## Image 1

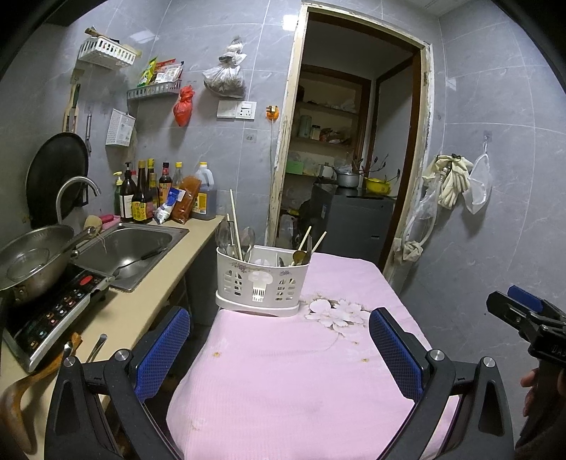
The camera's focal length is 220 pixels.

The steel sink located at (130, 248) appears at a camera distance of 76.9 cm.
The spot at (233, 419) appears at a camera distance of 23.0 cm.
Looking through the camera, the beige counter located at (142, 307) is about 38.9 cm away.
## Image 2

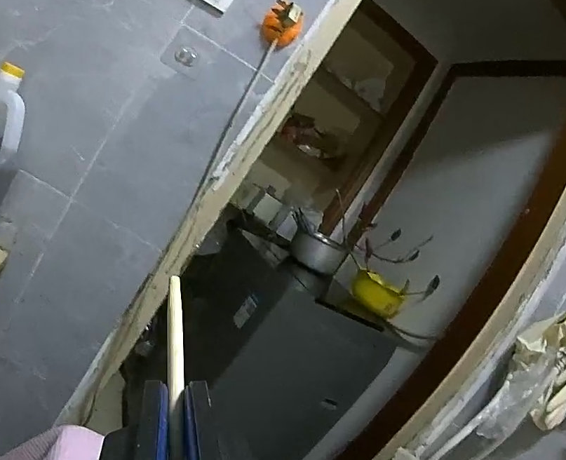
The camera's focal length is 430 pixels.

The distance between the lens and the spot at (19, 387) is 60.6 cm.
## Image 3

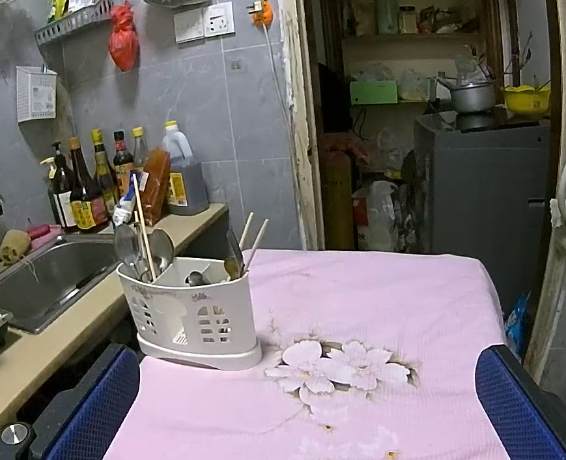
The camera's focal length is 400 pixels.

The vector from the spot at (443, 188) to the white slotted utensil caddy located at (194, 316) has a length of 107.5 cm.
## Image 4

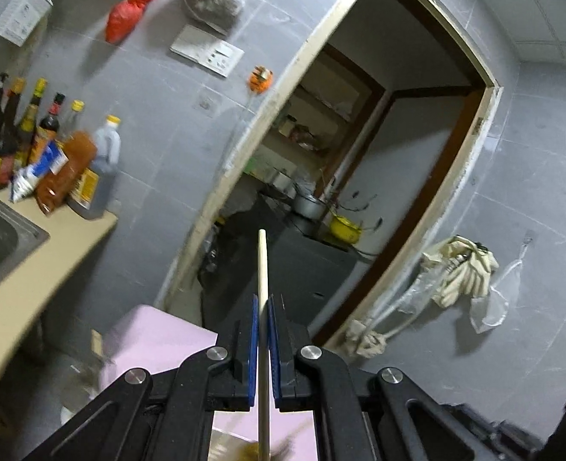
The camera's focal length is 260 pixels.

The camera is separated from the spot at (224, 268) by 162.4 cm.
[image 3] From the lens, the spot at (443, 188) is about 129.1 cm away.
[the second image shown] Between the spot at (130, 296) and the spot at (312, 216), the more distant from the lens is the spot at (312, 216).
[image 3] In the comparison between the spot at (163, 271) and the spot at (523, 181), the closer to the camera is the spot at (163, 271).
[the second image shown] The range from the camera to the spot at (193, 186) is 61.8 cm.
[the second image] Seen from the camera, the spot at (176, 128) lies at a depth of 58.7 cm.
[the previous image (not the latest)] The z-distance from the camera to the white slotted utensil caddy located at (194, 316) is 47.5 cm.
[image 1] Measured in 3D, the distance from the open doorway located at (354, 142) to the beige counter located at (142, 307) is 232.8 cm.
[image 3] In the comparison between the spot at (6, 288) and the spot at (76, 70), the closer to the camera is the spot at (6, 288).
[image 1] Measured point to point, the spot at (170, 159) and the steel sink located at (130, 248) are 45.9 cm apart.
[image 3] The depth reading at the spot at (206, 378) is 48.8 cm.
